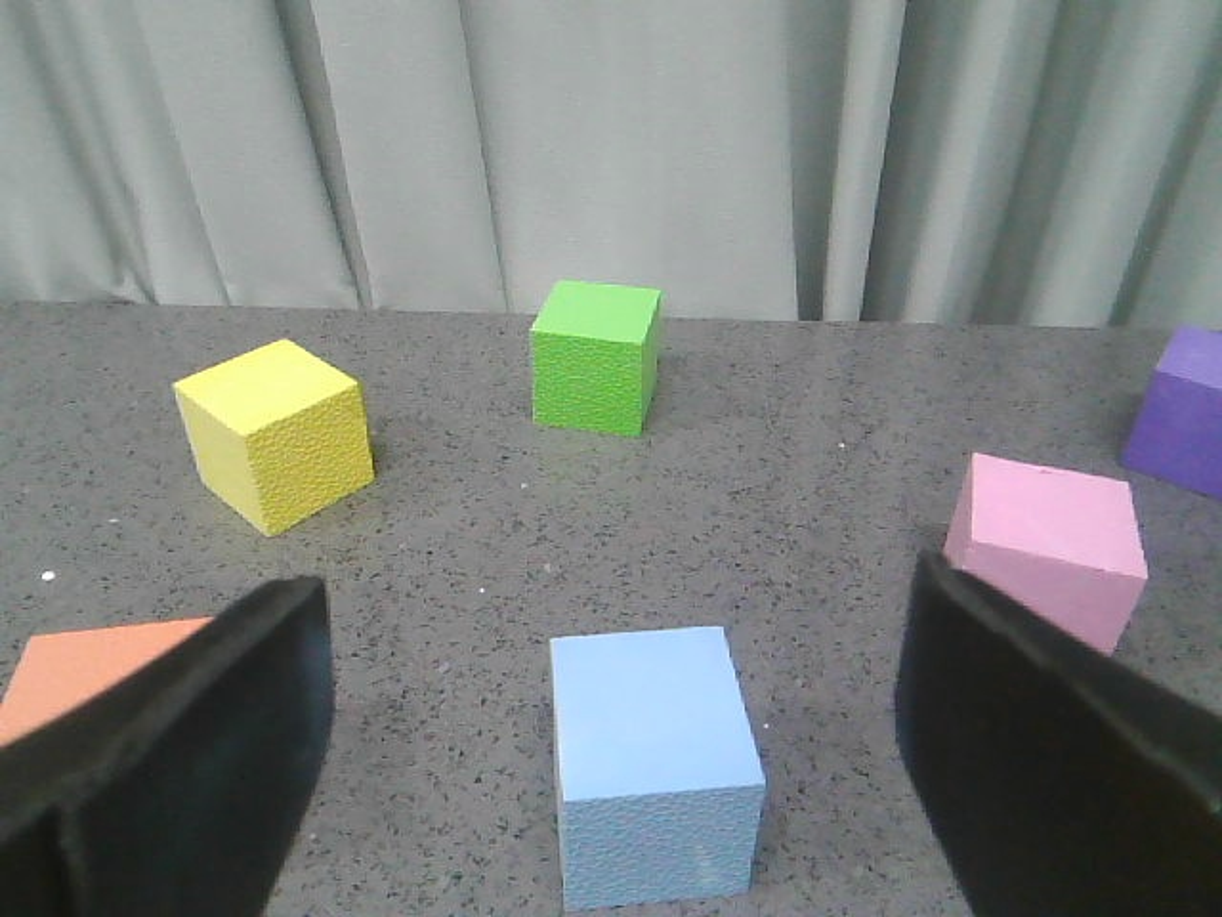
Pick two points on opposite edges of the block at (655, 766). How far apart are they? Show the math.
True size ≈ 6.0 cm
Edges: (557, 773), (759, 759)
Apparent size = √((759 - 557)² + (773 - 759)²) = 202 px
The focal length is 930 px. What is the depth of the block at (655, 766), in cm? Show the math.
Distance = focal length × true size / apparent size = 930 × 6.0 / 202 = 27.6 cm
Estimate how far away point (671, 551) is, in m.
0.440
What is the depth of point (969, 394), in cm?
55.4
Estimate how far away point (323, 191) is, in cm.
58.8
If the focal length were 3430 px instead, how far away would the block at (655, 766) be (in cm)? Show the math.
Distance = focal length × true size / apparent size = 3430 × 6.0 / 202 = 101.9 cm
